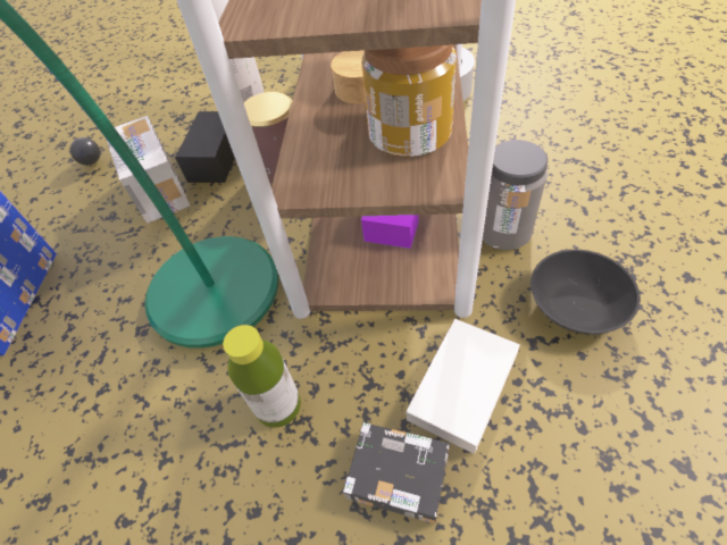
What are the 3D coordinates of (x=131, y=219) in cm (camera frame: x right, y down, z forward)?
(-33.1, -7.5, 71.1)

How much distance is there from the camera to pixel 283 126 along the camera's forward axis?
2.134 feet

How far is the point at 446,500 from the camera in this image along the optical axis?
446mm

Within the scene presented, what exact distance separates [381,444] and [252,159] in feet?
0.902

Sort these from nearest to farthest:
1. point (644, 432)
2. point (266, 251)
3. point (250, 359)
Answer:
point (250, 359)
point (644, 432)
point (266, 251)

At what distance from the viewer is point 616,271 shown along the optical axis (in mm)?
549

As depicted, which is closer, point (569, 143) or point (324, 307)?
point (324, 307)

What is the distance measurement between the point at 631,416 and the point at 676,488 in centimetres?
6.8

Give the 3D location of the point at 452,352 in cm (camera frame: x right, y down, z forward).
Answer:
(9.1, 8.2, 50.9)

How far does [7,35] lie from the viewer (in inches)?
44.16

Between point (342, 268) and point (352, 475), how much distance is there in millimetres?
246

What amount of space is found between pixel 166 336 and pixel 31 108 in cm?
64.9

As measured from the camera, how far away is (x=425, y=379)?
49.3 cm

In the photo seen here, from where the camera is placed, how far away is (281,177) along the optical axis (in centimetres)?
47.9

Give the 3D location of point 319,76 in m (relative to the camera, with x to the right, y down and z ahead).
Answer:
(-0.051, -0.229, 0.583)

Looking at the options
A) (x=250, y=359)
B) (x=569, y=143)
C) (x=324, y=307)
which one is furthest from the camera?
(x=569, y=143)

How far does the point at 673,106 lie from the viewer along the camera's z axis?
29.61 inches

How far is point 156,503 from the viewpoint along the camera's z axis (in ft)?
1.535

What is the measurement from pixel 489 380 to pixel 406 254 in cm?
19.0

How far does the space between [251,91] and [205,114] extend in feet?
0.262

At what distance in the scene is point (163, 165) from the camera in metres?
0.653
